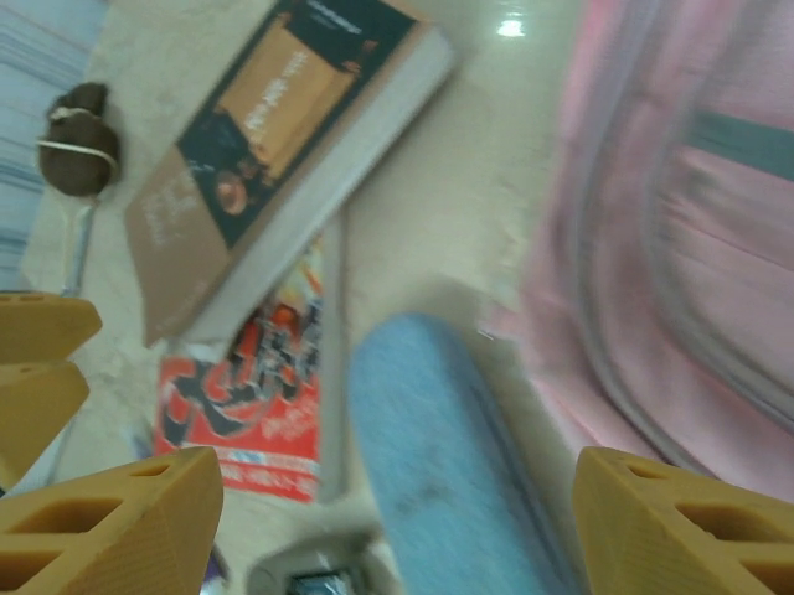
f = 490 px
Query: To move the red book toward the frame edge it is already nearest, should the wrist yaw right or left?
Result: right
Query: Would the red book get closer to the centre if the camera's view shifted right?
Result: no
